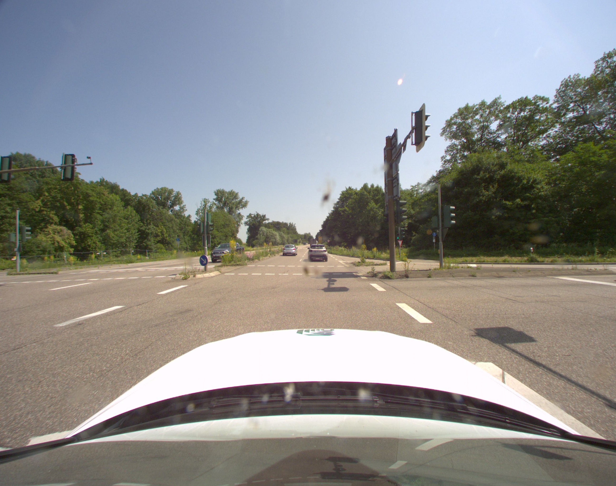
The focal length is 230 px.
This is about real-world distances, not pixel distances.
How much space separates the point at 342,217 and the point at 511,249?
34795 mm

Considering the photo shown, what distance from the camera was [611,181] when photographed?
730 inches

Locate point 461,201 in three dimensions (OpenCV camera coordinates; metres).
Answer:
(16.36, -4.39, 25.23)

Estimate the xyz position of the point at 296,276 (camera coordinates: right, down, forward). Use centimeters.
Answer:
(-79, 170, 1149)

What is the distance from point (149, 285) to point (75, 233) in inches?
2098

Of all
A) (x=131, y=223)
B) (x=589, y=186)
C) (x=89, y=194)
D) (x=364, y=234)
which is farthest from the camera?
(x=131, y=223)

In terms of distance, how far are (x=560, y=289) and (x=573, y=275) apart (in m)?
4.23

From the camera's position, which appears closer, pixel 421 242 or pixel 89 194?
pixel 421 242

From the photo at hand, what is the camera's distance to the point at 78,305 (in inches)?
252

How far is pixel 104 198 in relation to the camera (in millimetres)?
57887

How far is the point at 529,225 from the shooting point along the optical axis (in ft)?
69.7

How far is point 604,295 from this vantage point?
248 inches

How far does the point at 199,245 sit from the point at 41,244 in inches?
1198

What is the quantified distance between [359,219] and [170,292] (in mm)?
40753

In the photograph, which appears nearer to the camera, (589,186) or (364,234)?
(589,186)

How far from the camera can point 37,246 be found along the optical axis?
36.1 metres

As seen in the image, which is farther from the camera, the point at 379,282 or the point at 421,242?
the point at 421,242

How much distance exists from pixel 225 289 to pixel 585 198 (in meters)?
29.4

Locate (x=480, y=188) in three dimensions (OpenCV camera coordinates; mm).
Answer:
(17353, -5432, 23714)

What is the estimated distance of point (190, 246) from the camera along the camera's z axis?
2582 inches

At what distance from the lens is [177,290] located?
7.99 metres

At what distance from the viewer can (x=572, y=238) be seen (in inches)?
817

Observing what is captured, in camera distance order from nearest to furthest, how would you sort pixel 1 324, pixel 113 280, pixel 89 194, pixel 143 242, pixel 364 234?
pixel 1 324 < pixel 113 280 < pixel 364 234 < pixel 89 194 < pixel 143 242
